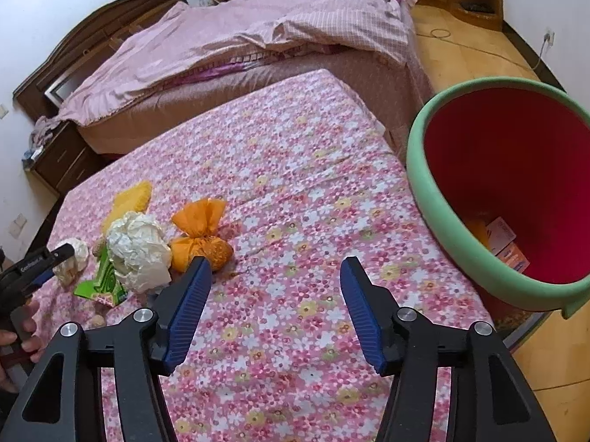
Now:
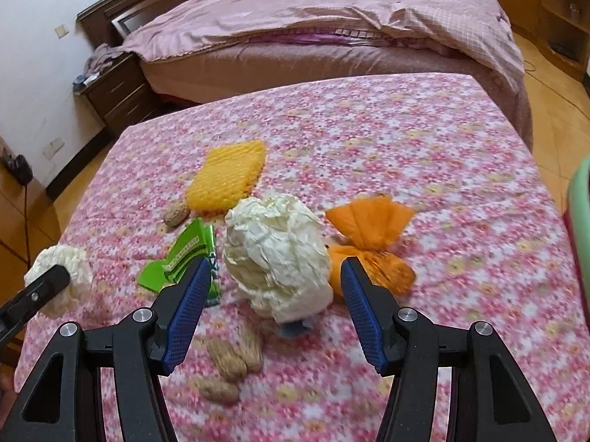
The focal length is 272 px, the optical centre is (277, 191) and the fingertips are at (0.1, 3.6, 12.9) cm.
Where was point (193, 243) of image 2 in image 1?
[107, 262]
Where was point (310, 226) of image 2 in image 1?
[145, 227]
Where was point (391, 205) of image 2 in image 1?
[211, 202]
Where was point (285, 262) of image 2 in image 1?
[129, 251]
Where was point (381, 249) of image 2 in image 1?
[207, 234]
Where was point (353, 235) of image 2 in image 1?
[186, 230]
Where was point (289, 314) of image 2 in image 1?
[141, 284]
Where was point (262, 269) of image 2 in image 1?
[121, 259]
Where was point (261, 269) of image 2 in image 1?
[121, 259]
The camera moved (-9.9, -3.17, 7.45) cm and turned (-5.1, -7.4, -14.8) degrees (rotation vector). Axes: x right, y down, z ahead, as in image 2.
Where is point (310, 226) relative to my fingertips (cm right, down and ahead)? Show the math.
In image 1: (145, 227)
Lens distortion: too large to triangulate
Depth by eye ≈ 13.6 cm
Right of the camera = (x - centre x) · depth / focal length = (310 - 277) · 13.6 / 272 = 1.7 cm
Down from the camera = (y - centre y) · depth / focal length = (226 - 191) · 13.6 / 272 = 1.8 cm
From the fingertips = (right, down, depth) - fingertips = (1.7, 1.8, 13.6) - (0.1, 3.6, 12.9) = (1.6, -1.8, 0.7) cm
Is that point where the fingertips would close? maybe
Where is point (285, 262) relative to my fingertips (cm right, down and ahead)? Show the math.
In image 1: (129, 251)
Lens distortion: too large to triangulate
Depth by eye ≈ 12.4 cm
Right of the camera = (x - centre x) · depth / focal length = (285 - 277) · 12.4 / 272 = 0.4 cm
Down from the camera = (y - centre y) · depth / focal length = (262 - 191) · 12.4 / 272 = 3.2 cm
From the fingertips = (right, down, depth) - fingertips = (0.4, 3.2, 12.4) - (0.1, 3.6, 12.9) = (0.3, -0.4, -0.5) cm
Is that point where the fingertips would close? yes
